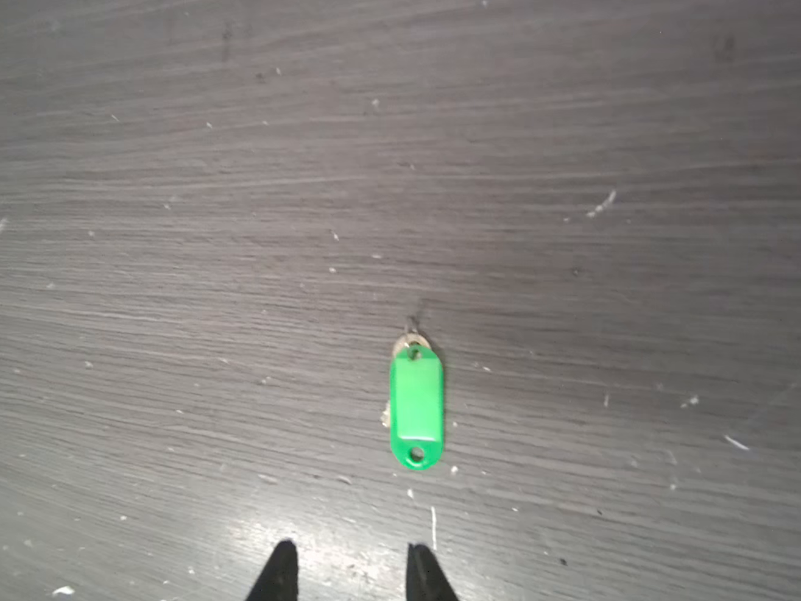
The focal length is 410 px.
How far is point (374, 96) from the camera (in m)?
0.183
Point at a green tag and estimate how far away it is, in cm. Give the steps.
Position in the image: (416, 367)
Edge pixels: (390, 406), (443, 406)
Size in the image = 443 − 390 = 53 px
Actual size ≈ 2.2 cm
Depth = focal length × actual size / size in the image = 410 × 2.2 / 53 = 17.0 cm
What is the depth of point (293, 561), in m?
0.089
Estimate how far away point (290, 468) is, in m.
0.194
